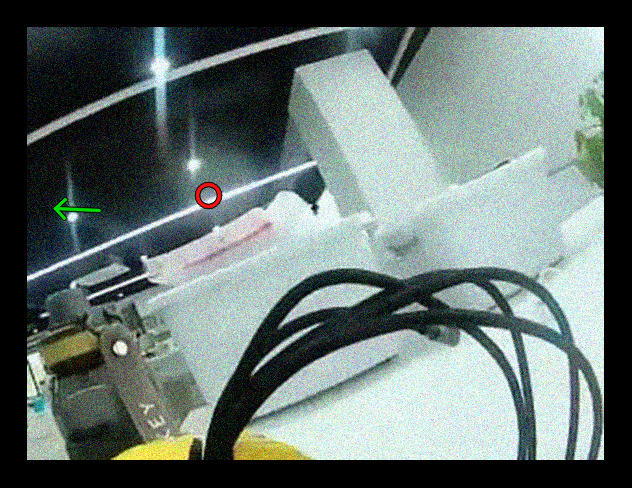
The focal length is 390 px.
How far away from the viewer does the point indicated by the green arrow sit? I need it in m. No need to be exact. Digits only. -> 3.6
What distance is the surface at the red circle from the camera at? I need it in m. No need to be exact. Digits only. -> 5.1
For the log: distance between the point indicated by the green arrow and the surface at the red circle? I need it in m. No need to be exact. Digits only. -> 2.0
